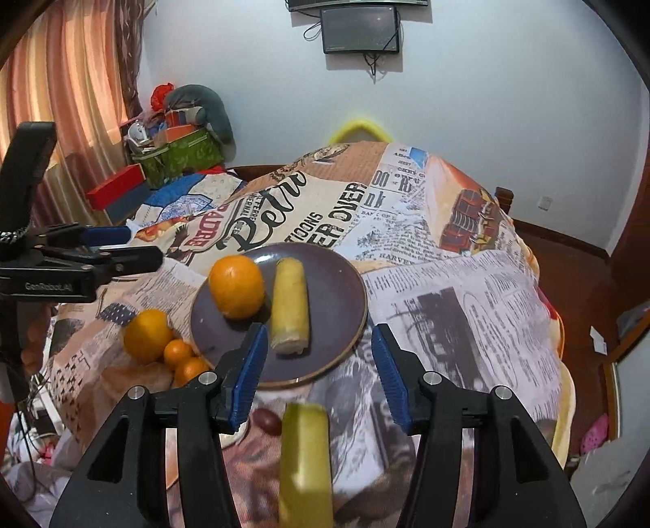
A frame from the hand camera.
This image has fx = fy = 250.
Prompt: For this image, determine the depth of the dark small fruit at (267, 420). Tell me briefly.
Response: The estimated depth of the dark small fruit at (267, 420) from the camera is 169mm.

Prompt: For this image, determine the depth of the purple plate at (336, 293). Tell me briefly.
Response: The estimated depth of the purple plate at (336, 293) from the camera is 273mm.

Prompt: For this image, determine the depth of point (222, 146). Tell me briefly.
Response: The estimated depth of point (222, 146) from the camera is 1597mm.

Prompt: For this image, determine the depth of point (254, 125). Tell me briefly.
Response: The estimated depth of point (254, 125) from the camera is 1432mm.

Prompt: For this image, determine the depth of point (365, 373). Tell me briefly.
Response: The estimated depth of point (365, 373) from the camera is 206mm.

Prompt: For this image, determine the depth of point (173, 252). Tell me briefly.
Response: The estimated depth of point (173, 252) from the camera is 352mm.

